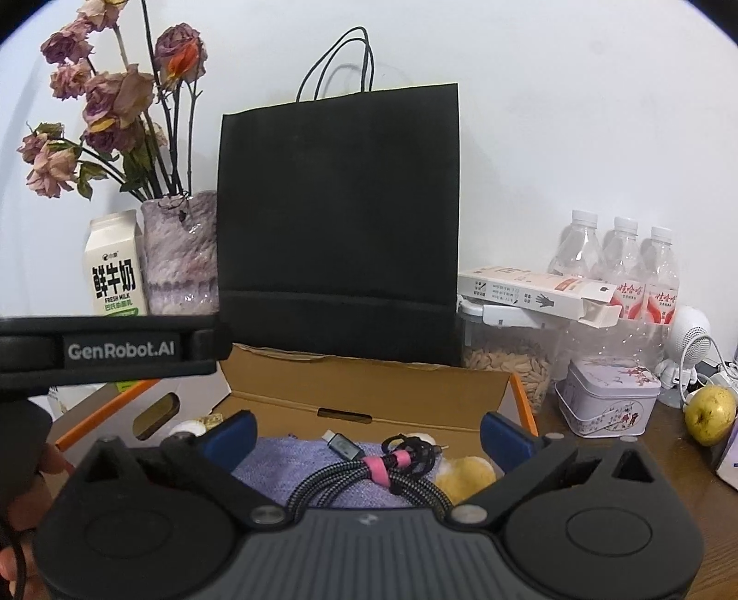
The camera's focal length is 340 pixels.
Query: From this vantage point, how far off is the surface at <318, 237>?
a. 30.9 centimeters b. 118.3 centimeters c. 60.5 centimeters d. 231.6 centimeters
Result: a.
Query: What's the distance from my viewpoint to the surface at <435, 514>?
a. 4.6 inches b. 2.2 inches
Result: b.
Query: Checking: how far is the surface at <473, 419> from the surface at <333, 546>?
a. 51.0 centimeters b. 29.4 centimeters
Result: b.
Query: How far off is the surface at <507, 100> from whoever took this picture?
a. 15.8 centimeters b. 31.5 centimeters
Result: b.
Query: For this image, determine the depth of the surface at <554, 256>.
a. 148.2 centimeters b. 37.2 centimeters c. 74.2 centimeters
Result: b.
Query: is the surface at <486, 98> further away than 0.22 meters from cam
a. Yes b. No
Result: a.
